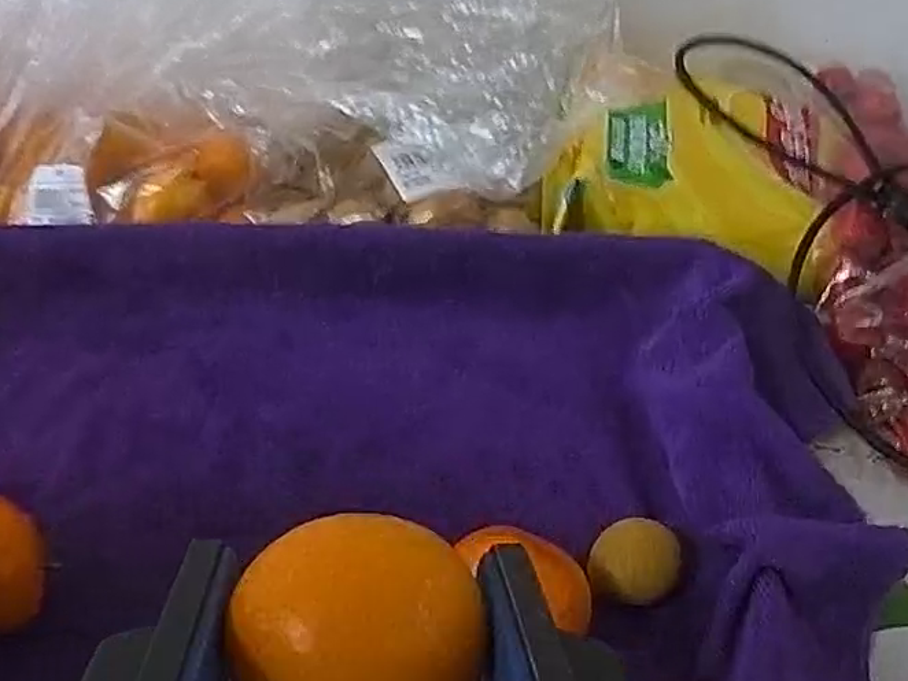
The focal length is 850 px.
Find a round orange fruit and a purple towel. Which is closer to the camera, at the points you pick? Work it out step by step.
Round orange fruit: at (358, 617), depth ~ 10.0 cm
Purple towel: at (169, 388), depth ~ 31.4 cm
Comparison: 10.0 < 31.4
Closer: round orange fruit
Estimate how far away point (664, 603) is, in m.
0.222
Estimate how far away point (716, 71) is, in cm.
34.5
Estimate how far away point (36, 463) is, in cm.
29.1
